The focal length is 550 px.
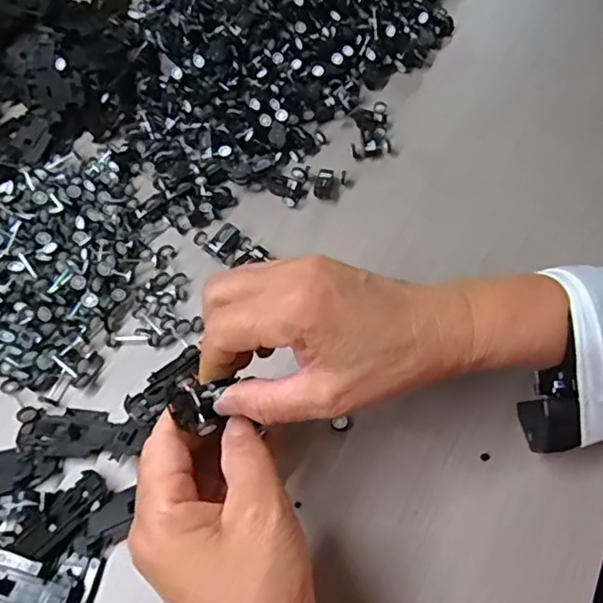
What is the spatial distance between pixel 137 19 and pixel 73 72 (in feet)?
0.255

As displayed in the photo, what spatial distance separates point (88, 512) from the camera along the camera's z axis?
32.3cm

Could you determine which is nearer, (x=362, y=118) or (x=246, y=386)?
(x=246, y=386)

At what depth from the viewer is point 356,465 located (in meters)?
0.322

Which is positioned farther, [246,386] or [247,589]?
[246,386]

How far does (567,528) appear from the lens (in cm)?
29.7

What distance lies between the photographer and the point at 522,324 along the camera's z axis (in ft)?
0.860

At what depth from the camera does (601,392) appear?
274mm

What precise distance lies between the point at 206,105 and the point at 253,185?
90 millimetres

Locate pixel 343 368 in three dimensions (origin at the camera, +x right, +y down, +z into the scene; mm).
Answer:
(20, 30, 252)

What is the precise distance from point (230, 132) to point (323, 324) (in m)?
0.252

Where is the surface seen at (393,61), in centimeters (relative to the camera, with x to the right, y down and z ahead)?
(8.2, -21.1, 48.0)

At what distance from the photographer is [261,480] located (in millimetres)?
251

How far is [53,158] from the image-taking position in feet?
1.508

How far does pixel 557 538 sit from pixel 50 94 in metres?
0.490

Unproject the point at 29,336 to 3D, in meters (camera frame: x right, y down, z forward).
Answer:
(-0.165, 0.022, 0.369)

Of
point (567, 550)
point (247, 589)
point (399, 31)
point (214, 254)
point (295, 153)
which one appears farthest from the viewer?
point (399, 31)

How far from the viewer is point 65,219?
40.4 centimetres

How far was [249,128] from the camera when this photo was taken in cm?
44.0

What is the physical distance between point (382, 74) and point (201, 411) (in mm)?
348

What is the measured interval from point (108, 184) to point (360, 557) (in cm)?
31.8

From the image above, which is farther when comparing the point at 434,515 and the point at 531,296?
the point at 434,515

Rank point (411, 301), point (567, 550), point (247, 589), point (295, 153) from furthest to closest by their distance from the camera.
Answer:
1. point (295, 153)
2. point (567, 550)
3. point (411, 301)
4. point (247, 589)
